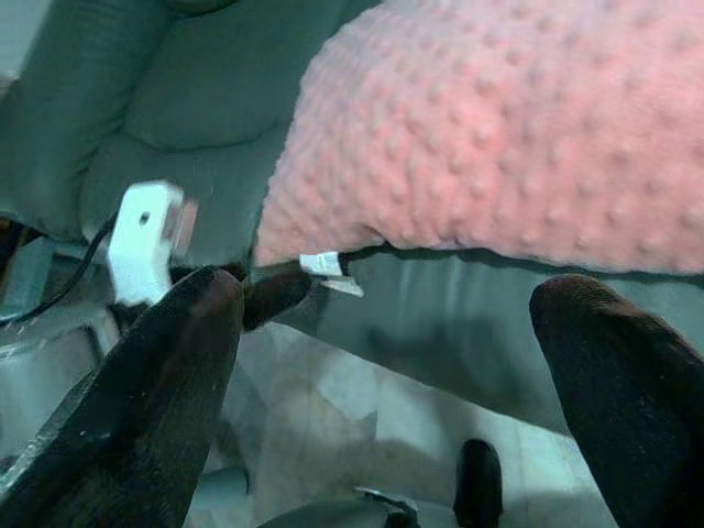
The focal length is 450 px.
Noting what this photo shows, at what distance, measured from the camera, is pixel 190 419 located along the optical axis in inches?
2.82

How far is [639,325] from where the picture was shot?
0.07 meters

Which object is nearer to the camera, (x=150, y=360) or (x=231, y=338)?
(x=150, y=360)

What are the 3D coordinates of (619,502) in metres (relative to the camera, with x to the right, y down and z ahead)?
(0.044, 0.040, 0.073)

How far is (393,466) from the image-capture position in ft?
2.61

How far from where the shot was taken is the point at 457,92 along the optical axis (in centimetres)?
19.7

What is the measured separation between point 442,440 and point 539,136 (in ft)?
2.20

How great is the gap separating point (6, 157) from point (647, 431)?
1095 millimetres

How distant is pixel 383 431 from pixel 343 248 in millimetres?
629

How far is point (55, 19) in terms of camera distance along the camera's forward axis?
863 mm

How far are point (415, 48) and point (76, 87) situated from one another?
34.88 inches

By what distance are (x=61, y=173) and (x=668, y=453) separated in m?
1.03

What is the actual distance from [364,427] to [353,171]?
717 millimetres

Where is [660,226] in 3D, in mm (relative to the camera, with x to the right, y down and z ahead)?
(111, -13, 161)

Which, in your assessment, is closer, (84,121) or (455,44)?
(455,44)

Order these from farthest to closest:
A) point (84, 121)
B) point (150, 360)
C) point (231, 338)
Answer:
point (84, 121) → point (231, 338) → point (150, 360)

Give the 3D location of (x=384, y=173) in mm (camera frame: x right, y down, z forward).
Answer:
(15, -45, 227)

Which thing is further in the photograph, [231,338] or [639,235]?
[639,235]

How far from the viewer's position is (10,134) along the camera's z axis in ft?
2.83

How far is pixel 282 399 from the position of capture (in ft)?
3.33

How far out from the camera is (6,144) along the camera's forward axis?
2.829 feet

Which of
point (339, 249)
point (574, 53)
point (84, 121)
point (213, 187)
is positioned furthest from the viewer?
point (84, 121)

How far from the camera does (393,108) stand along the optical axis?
0.22 metres
